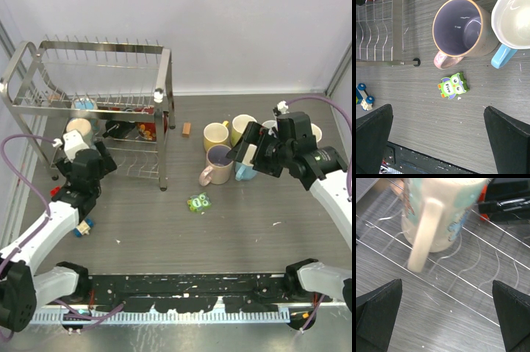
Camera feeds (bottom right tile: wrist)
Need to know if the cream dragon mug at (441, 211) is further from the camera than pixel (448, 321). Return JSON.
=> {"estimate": false}
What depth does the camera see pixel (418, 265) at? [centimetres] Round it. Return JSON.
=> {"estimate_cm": 18}
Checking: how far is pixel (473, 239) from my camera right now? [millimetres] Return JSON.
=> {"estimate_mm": 321}
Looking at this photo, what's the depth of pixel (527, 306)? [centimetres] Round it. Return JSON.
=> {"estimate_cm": 9}
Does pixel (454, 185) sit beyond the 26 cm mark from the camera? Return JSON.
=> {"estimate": false}
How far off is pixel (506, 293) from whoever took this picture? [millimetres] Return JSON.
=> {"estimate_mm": 118}
